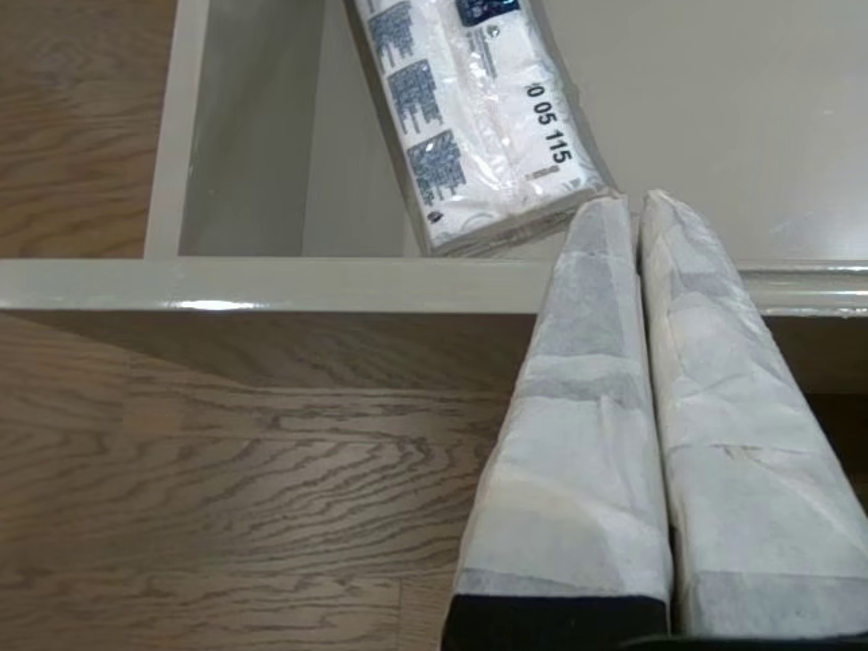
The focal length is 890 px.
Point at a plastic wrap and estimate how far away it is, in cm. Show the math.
Pixel: (496, 169)
Endpoints: (386, 116), (552, 60)
Size in the image = sqrt((552 - 386)**2 + (116 - 60)**2) = 175 px
Real size ~ 10.1 cm
Distance = focal length * real size / size in the image = 890 * 10.1 / 175 = 51.4 cm
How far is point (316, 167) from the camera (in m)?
0.534
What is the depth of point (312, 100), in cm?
54.2
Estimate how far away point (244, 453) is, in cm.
88.5
